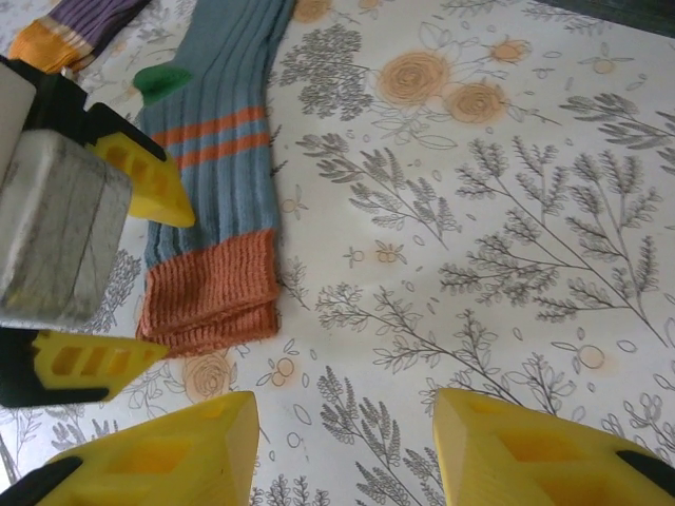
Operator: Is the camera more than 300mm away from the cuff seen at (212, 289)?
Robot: No
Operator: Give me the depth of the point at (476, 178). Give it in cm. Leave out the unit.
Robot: 21
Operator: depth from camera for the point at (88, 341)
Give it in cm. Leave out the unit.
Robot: 16
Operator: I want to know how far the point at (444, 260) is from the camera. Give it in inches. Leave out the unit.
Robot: 8
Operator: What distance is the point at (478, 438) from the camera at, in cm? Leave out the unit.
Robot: 7
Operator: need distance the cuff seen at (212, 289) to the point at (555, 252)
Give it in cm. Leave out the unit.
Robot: 16
